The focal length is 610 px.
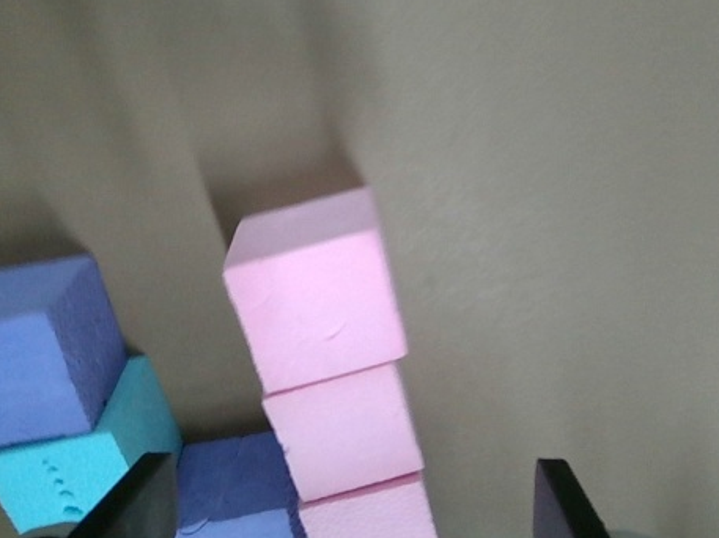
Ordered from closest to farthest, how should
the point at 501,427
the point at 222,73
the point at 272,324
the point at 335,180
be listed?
the point at 272,324 → the point at 222,73 → the point at 335,180 → the point at 501,427

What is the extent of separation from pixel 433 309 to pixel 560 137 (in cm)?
10.6

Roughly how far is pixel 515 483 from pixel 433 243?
170 millimetres

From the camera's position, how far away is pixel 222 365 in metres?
0.32

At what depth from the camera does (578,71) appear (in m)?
0.27

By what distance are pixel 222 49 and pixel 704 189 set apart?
0.795 feet

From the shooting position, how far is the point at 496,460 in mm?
361

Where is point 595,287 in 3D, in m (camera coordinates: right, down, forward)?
(0.125, 0.010, 0.317)

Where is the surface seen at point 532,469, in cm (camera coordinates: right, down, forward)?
(10.5, 12.2, 36.6)

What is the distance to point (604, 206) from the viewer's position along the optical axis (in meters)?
0.30

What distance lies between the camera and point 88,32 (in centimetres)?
25.5

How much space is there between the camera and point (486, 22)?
26.1 cm

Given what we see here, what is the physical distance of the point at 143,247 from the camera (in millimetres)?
294

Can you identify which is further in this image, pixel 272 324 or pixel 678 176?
pixel 678 176

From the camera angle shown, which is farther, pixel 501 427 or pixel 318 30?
pixel 501 427

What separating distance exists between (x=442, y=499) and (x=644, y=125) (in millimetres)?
243

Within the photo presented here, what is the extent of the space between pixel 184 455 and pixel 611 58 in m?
0.29

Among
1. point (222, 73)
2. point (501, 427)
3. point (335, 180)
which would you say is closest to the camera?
point (222, 73)

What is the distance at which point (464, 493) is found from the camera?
370 millimetres

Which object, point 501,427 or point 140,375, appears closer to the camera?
point 140,375

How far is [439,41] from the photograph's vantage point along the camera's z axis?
0.864 feet

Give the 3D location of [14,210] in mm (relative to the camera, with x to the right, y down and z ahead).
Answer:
(-156, -27, 283)

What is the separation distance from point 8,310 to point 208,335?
0.09 m
